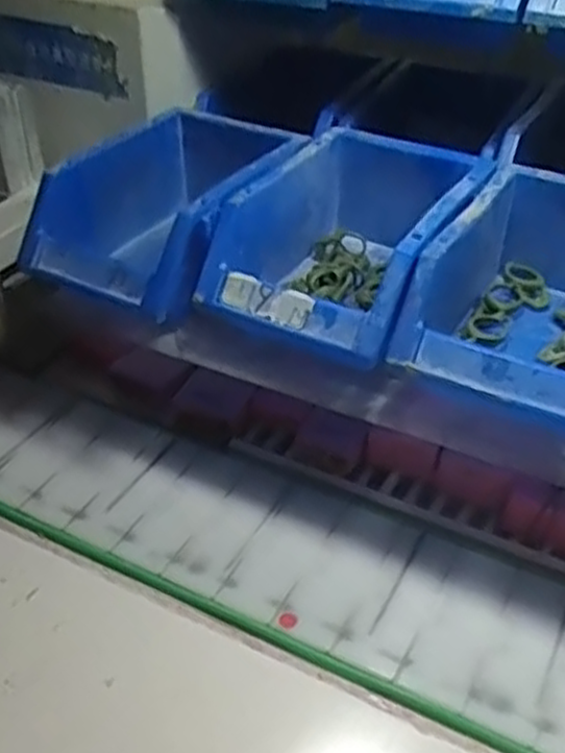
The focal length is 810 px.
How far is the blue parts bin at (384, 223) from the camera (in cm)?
51.0
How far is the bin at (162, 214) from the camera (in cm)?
55.9
